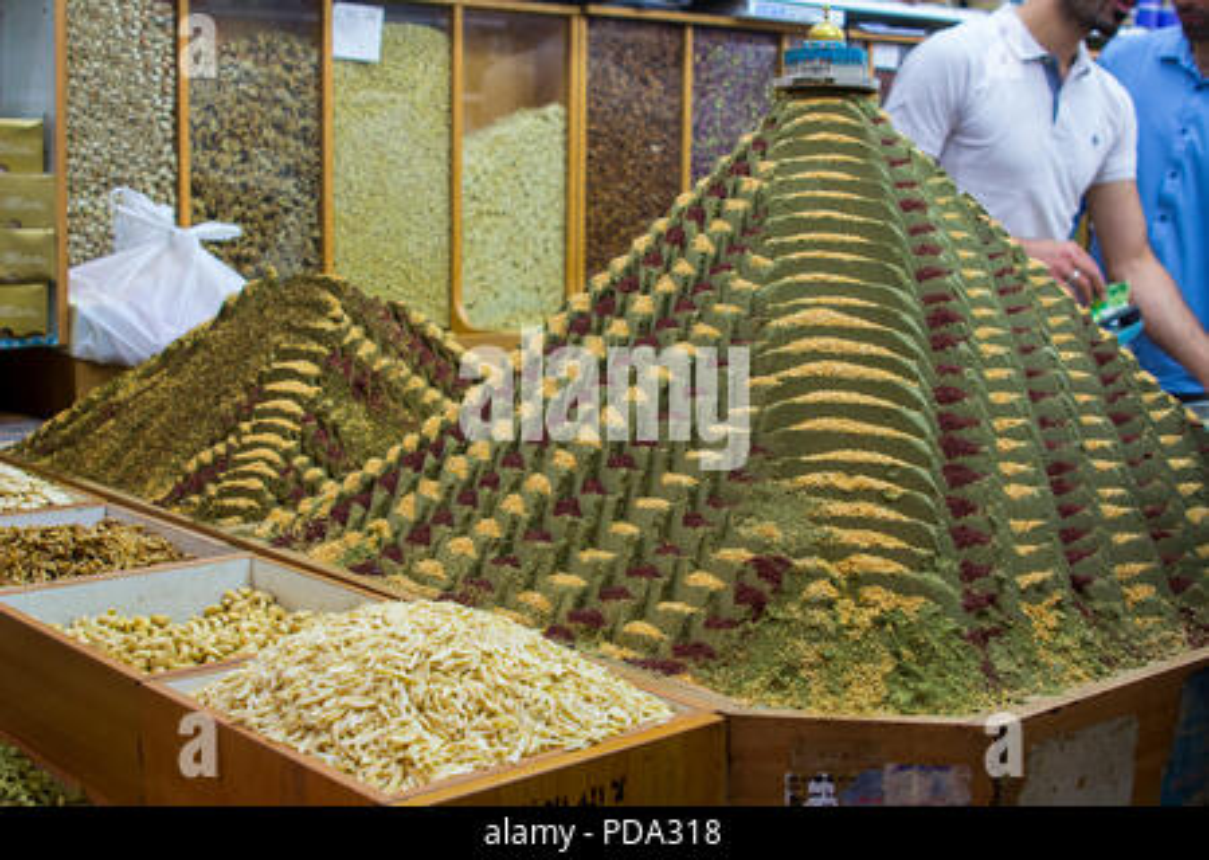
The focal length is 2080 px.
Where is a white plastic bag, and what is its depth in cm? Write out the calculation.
Position in the image: (149, 283)
Edges: (76, 356), (205, 224)
Apparent span = sqrt((205 - 76)**2 + (356 - 224)**2) = 185 px
Actual span ~ 33.2 cm
Distance from the camera = focal length * actual span / apparent span = 2080 * 33.2 / 185 = 373.3 cm
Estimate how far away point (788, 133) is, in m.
2.35
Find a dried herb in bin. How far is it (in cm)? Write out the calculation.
Position in the image: (396, 170)
Edges: (396, 22), (396, 299)
Apparent span = 299 - 22 = 277 px
Actual span ~ 57.0 cm
Distance from the camera = focal length * actual span / apparent span = 2080 * 57.0 / 277 = 428.0 cm
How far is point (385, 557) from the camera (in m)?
2.38
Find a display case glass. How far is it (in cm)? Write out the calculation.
Position in the image: (514, 167)
Edges: (511, 329), (517, 14)
Apparent span = sqrt((517 - 511)**2 + (329 - 14)**2) = 315 px
Actual span ~ 67.5 cm
Distance from the camera = focal length * actual span / apparent span = 2080 * 67.5 / 315 = 445.7 cm
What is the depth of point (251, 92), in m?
4.11
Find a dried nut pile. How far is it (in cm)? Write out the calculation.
Position in the image: (425, 694)
Edges: (205, 689), (667, 710)
Apparent span = sqrt((667 - 205)**2 + (710 - 689)**2) = 462 px
Actual span ~ 45.2 cm
Distance from the camera = focal length * actual span / apparent span = 2080 * 45.2 / 462 = 203.5 cm
